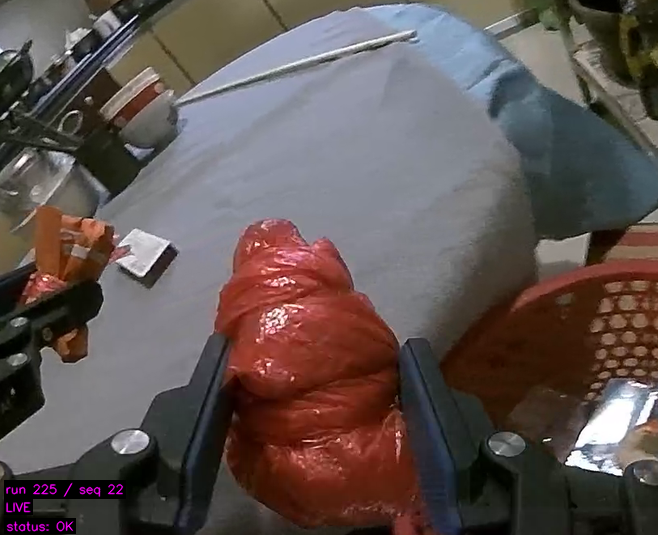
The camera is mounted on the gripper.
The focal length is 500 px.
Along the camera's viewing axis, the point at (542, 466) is 73 millimeters out.
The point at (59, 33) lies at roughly 1833 millimeters from the camera.
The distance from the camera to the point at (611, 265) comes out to 272 millimeters.
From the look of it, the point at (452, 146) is 332 millimeters from the camera.
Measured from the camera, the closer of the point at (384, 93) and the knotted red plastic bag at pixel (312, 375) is the knotted red plastic bag at pixel (312, 375).
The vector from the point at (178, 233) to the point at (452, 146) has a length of 304 millimeters.
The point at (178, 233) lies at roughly 505 millimeters from the camera.
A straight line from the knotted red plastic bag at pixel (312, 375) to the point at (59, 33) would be 2367 millimeters long.
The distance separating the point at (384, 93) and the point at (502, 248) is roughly 221 millimeters.
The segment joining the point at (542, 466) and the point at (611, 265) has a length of 245 millimeters.
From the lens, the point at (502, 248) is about 288 millimeters away.
